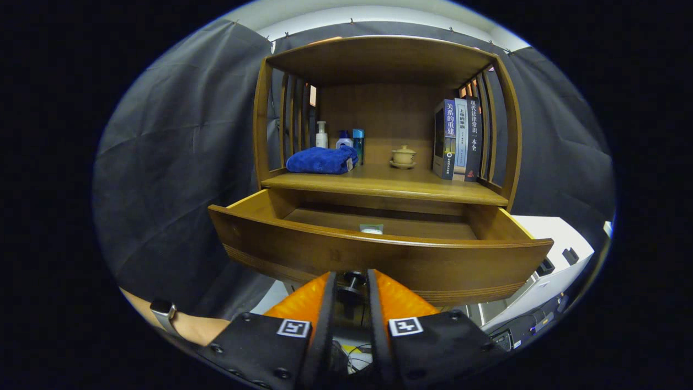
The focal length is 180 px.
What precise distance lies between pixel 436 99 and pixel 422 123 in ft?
0.446

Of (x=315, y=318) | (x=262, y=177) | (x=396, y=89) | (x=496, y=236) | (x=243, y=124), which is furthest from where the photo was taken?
(x=243, y=124)

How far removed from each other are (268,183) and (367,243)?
1.079 ft

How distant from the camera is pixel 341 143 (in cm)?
63.1

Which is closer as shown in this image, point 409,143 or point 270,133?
point 409,143

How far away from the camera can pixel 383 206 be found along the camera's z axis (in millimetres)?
499

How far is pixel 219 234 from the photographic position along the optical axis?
9.96 inches

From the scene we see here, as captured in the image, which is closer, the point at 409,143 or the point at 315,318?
the point at 315,318

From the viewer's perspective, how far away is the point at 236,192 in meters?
0.836

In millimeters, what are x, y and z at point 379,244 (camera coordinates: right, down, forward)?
(31, 54, 163)

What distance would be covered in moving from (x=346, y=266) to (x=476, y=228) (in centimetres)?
34.2

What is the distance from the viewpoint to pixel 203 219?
605 millimetres

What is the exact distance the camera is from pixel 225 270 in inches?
26.47

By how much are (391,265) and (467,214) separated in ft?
1.194

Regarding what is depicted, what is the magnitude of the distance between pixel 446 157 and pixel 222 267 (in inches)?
40.82

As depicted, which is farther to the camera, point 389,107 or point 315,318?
point 389,107

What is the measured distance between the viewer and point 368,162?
69.8 cm

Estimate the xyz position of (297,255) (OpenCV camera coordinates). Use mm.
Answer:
(-60, 83, 202)

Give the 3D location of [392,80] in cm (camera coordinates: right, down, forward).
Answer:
(16.5, -50.0, 53.6)

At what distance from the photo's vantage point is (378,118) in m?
0.631

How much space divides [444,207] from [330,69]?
0.607m

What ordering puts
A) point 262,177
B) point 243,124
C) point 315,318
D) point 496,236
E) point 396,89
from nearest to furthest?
point 315,318, point 496,236, point 262,177, point 396,89, point 243,124

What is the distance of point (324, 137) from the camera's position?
66.2cm
